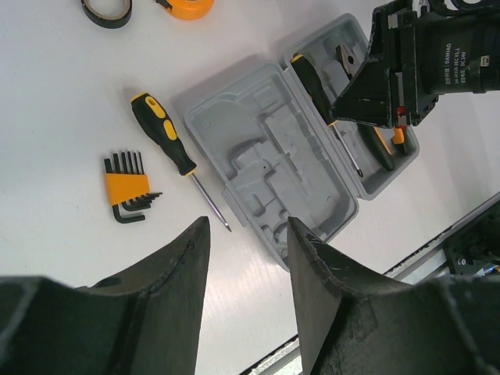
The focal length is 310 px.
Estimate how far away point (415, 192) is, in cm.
42.5
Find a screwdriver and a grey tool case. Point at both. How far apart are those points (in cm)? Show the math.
Screwdriver: pixel (157, 124), depth ≈ 26.8 cm
Grey tool case: pixel (282, 163), depth ≈ 32.9 cm
Offset in the image plane ≈ 12.0 cm
Depth offset = 32.9 − 26.8 = 6.1 cm
Distance = √(offset in the image plane² + depth offset²) = √(12.0² + 6.1²) = 13.5 cm
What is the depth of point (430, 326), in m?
0.04
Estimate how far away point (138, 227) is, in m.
0.28
